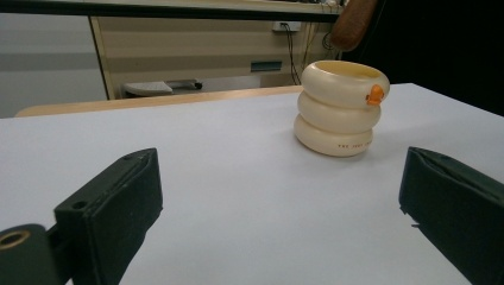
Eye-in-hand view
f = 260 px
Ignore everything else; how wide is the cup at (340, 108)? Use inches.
Around 3.8 inches

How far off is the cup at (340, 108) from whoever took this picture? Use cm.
Around 29.1 centimeters

